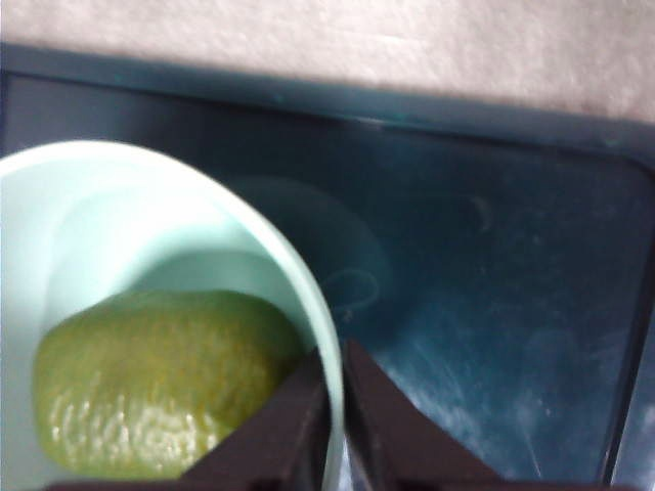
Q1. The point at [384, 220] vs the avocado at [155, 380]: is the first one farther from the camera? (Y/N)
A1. Y.

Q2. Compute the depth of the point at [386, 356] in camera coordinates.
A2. 0.146 meters.

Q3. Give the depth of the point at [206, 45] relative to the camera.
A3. 0.152 meters.

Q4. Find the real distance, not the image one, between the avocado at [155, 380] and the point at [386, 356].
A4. 0.068 meters.

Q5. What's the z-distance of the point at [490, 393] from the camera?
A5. 0.140 meters.

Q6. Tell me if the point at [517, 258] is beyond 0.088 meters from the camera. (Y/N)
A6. Y.

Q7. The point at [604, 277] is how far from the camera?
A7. 0.131 meters.

